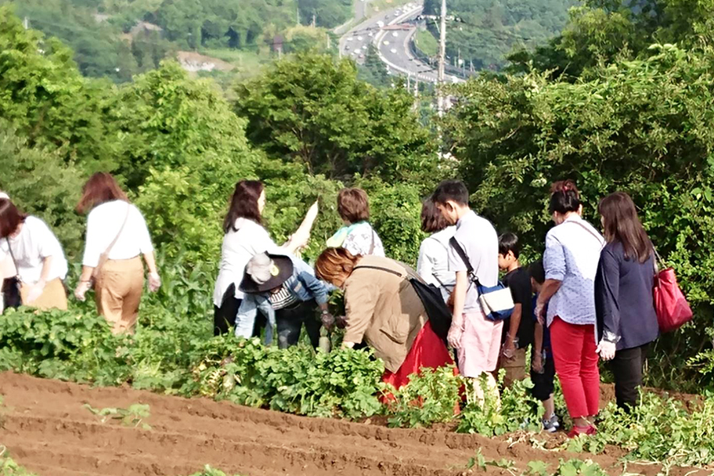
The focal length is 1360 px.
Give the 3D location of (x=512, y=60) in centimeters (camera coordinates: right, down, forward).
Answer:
(488, -556, 4269)

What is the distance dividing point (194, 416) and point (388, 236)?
500 inches

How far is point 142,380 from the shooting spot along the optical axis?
31.2 ft

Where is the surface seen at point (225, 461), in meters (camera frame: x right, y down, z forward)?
(-0.72, 1.23, 7.41)

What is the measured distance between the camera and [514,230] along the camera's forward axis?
13.5m

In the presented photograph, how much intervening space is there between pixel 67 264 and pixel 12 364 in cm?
185

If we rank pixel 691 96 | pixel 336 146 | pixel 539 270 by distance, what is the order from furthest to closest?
pixel 336 146, pixel 691 96, pixel 539 270

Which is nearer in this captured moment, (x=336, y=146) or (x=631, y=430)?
(x=631, y=430)

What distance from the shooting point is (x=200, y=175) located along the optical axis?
123 ft

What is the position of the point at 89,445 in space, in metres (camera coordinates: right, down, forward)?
(-1.58, 1.22, 7.97)

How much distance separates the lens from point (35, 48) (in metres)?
56.7

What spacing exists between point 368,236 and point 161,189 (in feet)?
68.2

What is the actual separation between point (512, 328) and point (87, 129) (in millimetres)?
47241

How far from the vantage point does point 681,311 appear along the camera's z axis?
8297 millimetres

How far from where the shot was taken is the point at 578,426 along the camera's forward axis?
26.8ft

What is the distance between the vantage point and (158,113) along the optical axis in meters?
42.4

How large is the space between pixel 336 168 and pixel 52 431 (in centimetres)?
3510

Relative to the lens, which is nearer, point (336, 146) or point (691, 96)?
point (691, 96)

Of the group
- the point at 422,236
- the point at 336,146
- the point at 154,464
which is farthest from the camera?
the point at 336,146

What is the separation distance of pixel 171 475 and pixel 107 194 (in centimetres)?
355

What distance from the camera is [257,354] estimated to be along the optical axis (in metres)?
8.96

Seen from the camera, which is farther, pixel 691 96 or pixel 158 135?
pixel 158 135

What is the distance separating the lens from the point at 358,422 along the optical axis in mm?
8502
